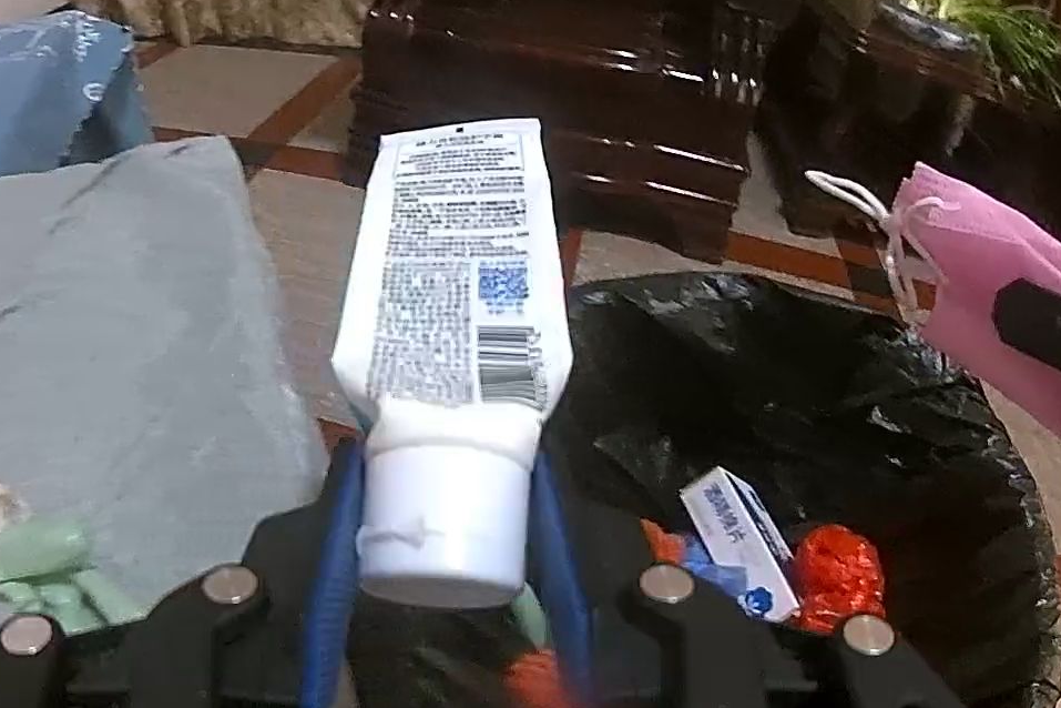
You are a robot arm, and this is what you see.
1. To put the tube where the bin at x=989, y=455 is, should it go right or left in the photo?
right
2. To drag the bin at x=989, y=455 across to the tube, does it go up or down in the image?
up
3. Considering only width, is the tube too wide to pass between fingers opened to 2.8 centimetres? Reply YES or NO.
YES
